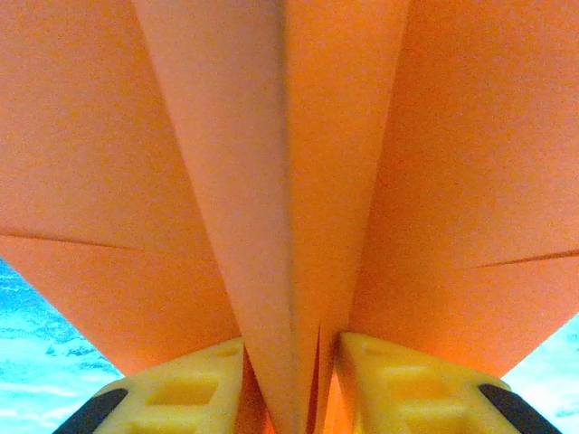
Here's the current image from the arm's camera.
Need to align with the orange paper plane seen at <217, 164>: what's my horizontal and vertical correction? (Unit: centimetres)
left by 1.2; up by 5.6

